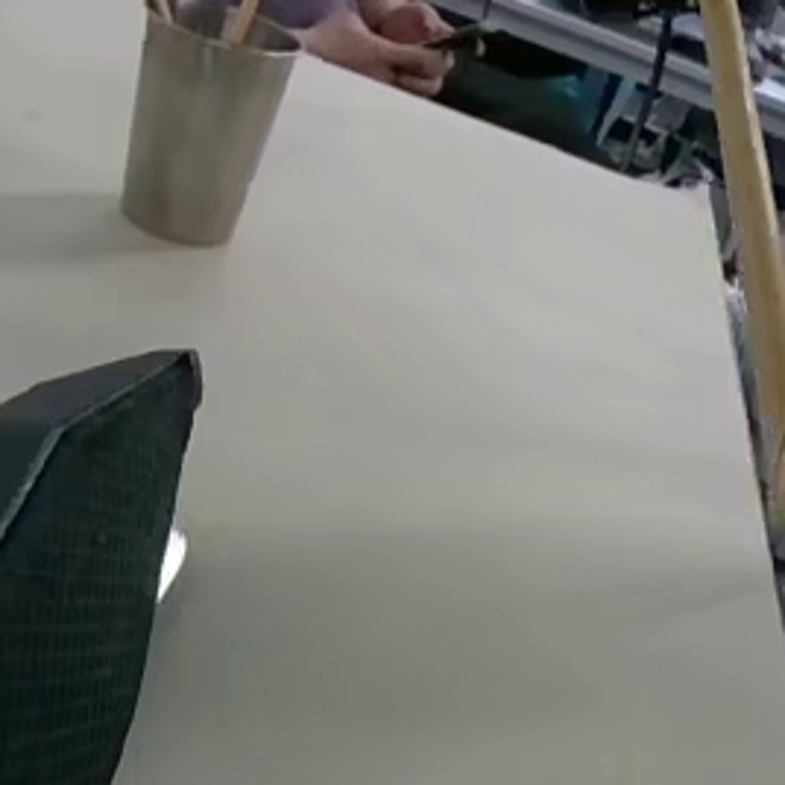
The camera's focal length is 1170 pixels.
[request] Is the cup closer to the right or left edge of the photo?
[reply] left
[request] Which half of the frame is the worse place to drop a tool that must not touch the cup, right or left?
[reply] left
